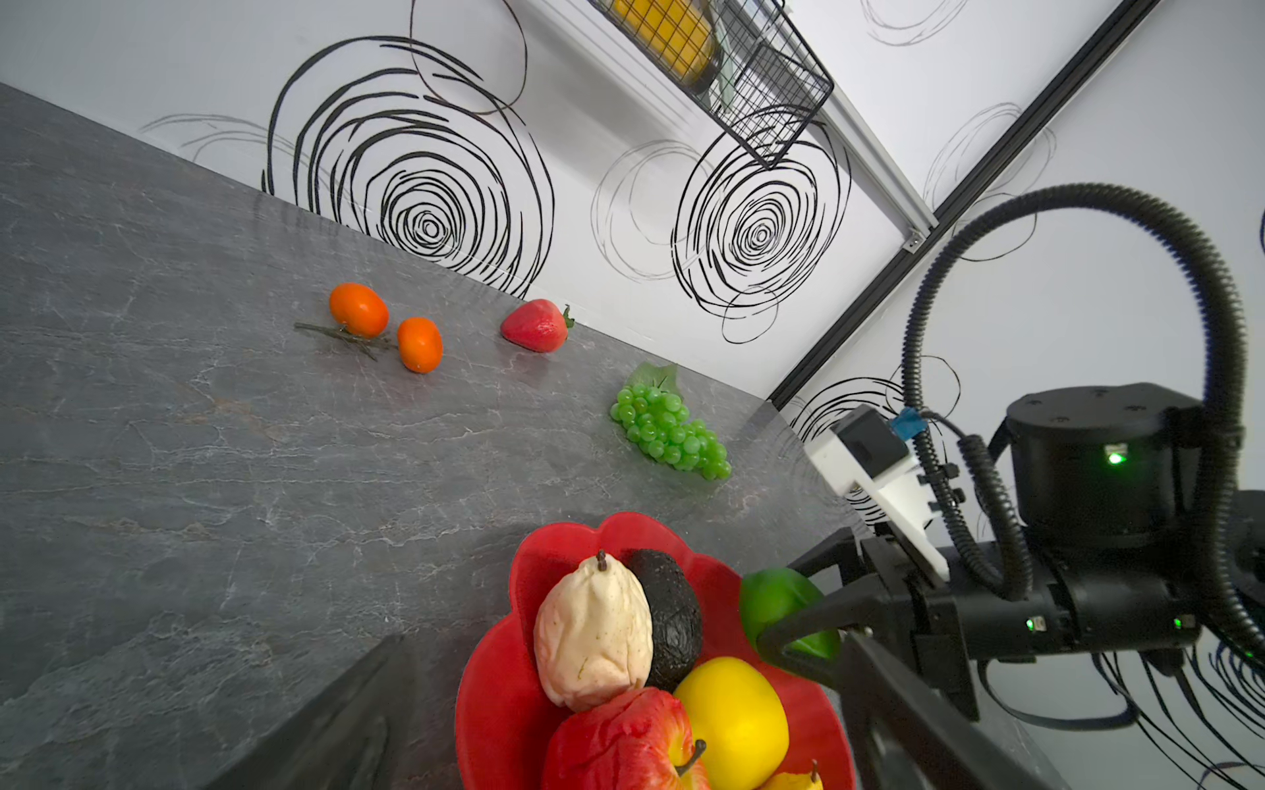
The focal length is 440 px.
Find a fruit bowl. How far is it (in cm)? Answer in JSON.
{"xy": [507, 714], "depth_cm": 20.9}
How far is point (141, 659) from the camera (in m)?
0.174
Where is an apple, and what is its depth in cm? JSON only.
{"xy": [626, 744], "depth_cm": 18.8}
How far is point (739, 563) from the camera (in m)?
0.458
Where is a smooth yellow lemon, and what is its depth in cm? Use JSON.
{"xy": [727, 695], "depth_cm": 24.8}
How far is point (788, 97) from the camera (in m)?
0.595
